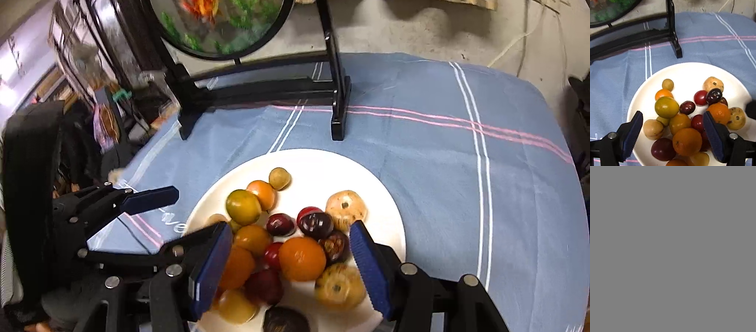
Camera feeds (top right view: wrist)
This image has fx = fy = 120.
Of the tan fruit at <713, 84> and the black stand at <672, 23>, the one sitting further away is the black stand.
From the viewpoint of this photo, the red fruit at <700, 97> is 222 millimeters away.
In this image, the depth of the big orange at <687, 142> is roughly 151 millimeters.
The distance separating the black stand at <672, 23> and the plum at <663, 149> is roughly 304 millimeters.
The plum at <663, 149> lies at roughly 162 millimeters from the camera.
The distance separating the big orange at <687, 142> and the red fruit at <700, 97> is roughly 96 millimeters.
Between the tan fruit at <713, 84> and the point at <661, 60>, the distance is 163 millimeters.
